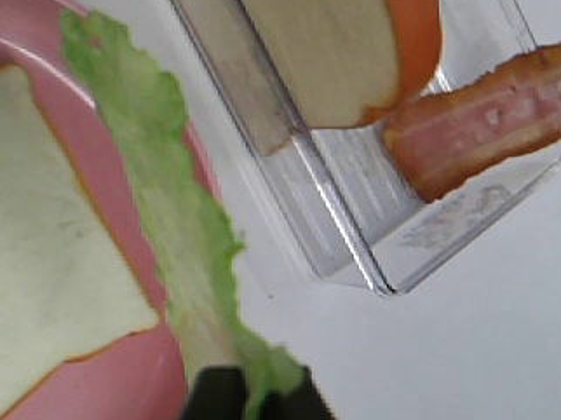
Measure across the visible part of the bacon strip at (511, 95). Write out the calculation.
Physical size ≈ 4.2 cm
Opposite edges: (500, 67), (534, 149)
Apparent size = sqrt((534 - 500)^2 + (149 - 67)^2) = 89 px
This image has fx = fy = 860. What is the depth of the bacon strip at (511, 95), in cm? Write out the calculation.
Depth = focal length * physical size / apparent size = 860 * 4.2 / 89 = 40.6 cm
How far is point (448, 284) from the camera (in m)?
0.41
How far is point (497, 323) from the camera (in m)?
0.43
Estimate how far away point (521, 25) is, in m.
0.40
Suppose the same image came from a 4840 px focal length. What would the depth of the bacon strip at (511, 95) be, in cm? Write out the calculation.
Depth = focal length * physical size / apparent size = 4840 * 4.2 / 89 = 228.4 cm
